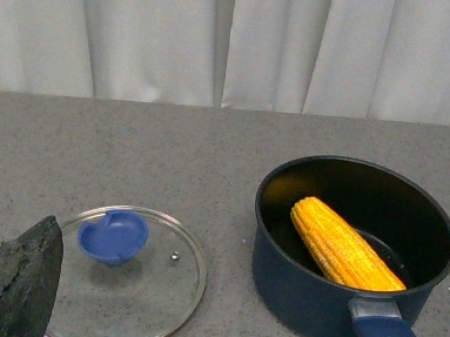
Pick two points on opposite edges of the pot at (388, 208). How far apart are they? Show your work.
Real size ~ 14.3 cm
Edge pixels: (258, 290), (433, 288)
Size in pixels = sqrt((433 - 258)**2 + (290 - 288)**2) = 175 px
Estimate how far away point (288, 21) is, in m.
0.65
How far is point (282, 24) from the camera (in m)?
0.64
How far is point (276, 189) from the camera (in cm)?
45.6
